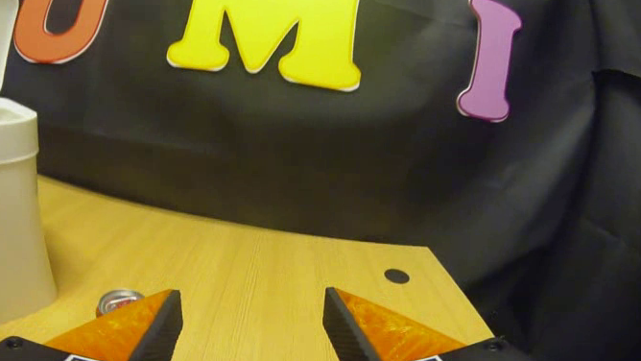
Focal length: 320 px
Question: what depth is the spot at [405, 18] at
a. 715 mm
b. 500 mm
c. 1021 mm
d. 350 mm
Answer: b.

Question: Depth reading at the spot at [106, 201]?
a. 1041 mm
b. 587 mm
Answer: b.

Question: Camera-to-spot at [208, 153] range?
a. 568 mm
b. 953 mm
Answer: a.

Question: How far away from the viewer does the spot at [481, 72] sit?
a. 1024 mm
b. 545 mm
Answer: b.

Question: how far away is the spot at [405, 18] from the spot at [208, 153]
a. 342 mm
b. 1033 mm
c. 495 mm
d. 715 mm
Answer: c.

